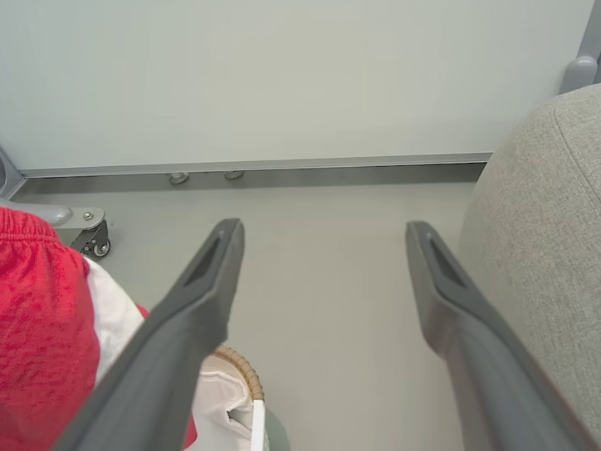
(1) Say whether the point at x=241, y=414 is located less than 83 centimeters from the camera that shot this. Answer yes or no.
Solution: Yes
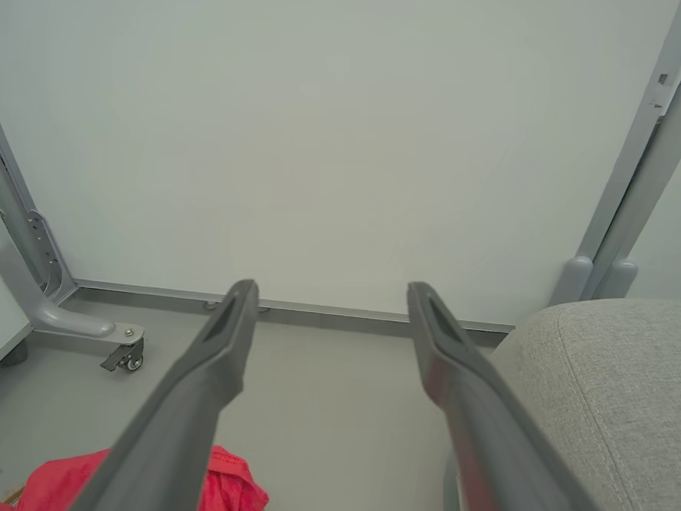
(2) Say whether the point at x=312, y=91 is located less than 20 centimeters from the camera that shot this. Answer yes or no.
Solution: No
